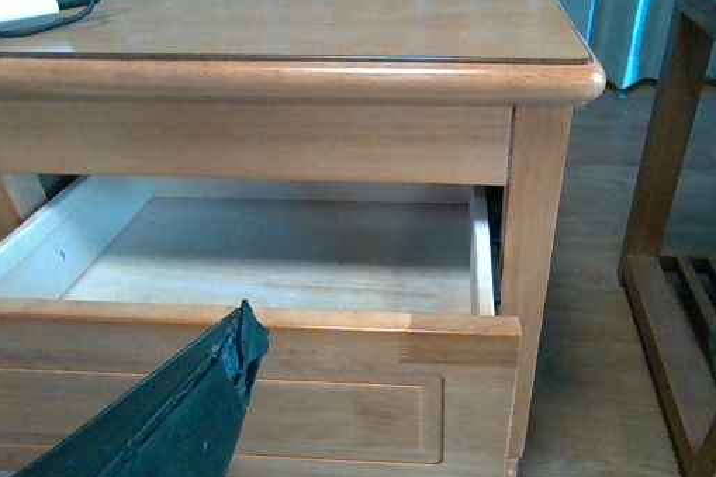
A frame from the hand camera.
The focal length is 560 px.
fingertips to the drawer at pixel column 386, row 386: 21.5 cm.
